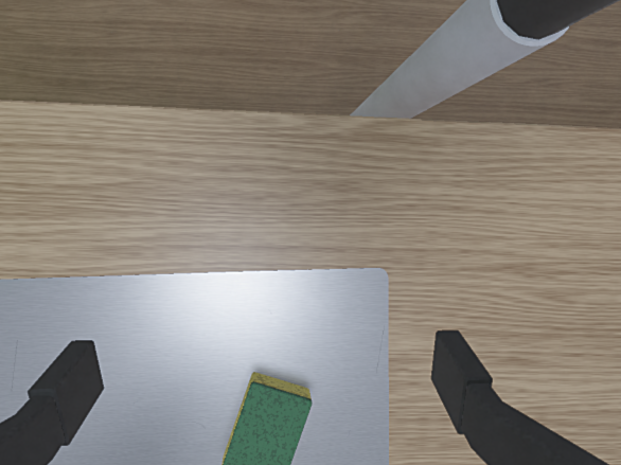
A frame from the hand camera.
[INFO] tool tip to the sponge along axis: 0.20 m
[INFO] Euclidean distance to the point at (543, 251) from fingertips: 0.41 m
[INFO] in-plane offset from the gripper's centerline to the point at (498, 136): right by 0.22 m / up by 0.03 m
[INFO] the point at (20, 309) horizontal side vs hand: left
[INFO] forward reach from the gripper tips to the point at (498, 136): 0.31 m
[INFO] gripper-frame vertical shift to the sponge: down by 0.23 m
